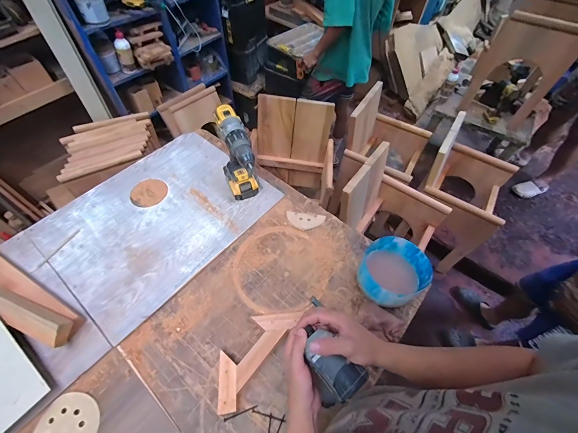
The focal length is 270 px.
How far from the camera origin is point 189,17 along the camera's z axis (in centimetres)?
179.2

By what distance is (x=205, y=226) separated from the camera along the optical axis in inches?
32.57

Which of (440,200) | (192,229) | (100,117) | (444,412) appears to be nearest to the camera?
(444,412)

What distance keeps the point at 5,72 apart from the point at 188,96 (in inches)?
36.01

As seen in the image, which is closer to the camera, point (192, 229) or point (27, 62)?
point (192, 229)

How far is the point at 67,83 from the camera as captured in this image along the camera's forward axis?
1576 mm

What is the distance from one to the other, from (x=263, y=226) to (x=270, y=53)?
155.3 cm

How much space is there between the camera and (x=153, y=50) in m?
1.53

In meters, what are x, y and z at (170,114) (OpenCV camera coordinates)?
(-0.797, -0.684, 1.816)

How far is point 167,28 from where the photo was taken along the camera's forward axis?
156.8 cm

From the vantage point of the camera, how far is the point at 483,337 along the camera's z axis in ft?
5.12

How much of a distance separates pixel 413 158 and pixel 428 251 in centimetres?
71.1

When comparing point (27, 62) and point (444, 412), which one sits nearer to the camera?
point (444, 412)

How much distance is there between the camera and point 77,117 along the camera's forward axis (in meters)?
1.78

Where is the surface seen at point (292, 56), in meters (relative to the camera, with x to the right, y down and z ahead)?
(0.021, -1.003, 1.693)

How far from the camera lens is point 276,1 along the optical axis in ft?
7.67

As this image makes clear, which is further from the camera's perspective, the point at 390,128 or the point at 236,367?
the point at 390,128

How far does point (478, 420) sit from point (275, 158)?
1.54 m

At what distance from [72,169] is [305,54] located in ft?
4.57

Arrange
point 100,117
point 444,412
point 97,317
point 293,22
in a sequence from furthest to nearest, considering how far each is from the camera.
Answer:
point 293,22 → point 100,117 → point 97,317 → point 444,412

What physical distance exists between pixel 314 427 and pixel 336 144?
200.4 cm

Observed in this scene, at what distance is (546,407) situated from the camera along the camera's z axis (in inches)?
8.88

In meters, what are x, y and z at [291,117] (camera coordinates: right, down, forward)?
(0.014, -0.551, 1.510)
